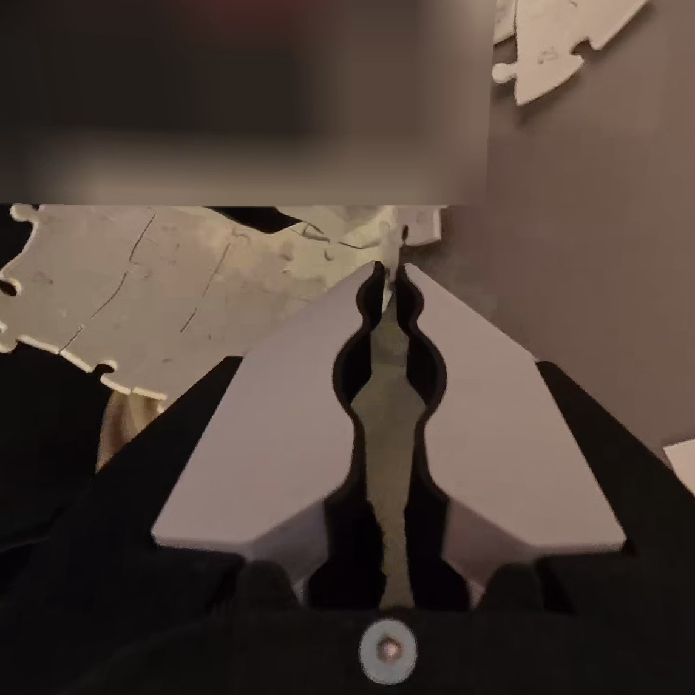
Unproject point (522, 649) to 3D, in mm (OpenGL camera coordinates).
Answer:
(18, -30, -51)

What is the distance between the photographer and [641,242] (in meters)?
0.115

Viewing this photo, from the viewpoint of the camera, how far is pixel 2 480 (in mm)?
273

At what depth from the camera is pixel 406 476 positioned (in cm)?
16.4

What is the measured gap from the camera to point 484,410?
0.272 ft

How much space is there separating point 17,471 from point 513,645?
0.968 feet

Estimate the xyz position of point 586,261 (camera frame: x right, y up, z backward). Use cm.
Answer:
(6.5, 2.4, -12.4)

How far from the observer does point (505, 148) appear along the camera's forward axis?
137 millimetres

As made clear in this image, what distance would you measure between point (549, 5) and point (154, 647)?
0.163m

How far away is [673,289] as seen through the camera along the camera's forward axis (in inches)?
4.35

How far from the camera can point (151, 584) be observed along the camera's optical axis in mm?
63

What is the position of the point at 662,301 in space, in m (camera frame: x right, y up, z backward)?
(0.078, 0.012, -0.112)

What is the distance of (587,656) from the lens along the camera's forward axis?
50 mm

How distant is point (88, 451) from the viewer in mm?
315
